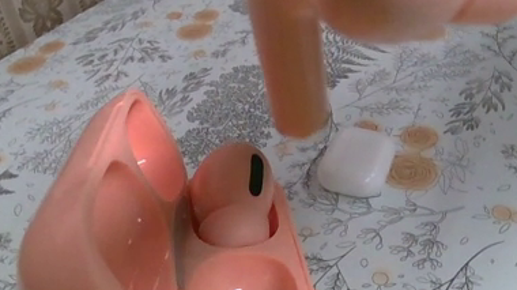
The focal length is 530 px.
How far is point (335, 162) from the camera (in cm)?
35.6
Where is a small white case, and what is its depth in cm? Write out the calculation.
Location: (354, 168)
Endpoints: (326, 151), (387, 173)
Size in the image = sqrt((387 - 326)**2 + (173 - 151)**2) = 65 px
Actual size ~ 4.3 cm
Distance from the camera = focal length * actual size / size in the image = 530 * 4.3 / 65 = 35.1 cm
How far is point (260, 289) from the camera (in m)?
0.07
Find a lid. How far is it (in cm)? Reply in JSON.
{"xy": [97, 253], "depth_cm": 5.7}
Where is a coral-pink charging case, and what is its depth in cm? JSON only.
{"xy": [120, 281], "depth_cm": 6.1}
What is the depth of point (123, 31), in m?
0.60
